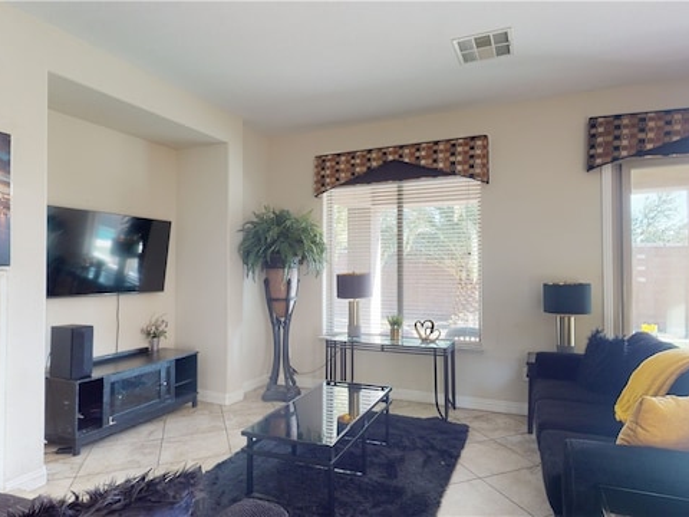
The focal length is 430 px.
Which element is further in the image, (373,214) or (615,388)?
(373,214)

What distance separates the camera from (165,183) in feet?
14.0

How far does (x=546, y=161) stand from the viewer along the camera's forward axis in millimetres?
3709

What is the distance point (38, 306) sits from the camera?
259 centimetres

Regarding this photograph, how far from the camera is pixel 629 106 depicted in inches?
135

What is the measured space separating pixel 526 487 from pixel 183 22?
11.2ft

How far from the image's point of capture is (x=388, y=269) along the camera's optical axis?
14.2ft

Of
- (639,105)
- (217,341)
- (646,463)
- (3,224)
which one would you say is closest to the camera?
(646,463)

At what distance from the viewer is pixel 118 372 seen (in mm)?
3237

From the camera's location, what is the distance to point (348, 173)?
14.5 feet

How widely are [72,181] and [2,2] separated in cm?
131

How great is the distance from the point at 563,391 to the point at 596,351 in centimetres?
40

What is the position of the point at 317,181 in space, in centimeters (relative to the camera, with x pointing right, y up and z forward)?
(-28, 81, 456)

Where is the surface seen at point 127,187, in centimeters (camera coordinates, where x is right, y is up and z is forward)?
(-193, 63, 389)

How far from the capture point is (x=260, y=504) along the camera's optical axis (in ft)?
4.18

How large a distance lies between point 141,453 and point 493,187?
351cm

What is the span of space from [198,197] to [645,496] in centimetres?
398

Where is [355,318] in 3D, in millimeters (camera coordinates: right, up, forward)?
(105, -562, 4069)

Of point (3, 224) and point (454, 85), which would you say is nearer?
point (3, 224)

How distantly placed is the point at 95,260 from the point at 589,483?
11.7ft

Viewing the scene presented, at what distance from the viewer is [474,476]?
2.60m

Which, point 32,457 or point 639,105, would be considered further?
point 639,105

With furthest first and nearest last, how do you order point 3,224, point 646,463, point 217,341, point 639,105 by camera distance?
point 217,341
point 639,105
point 3,224
point 646,463
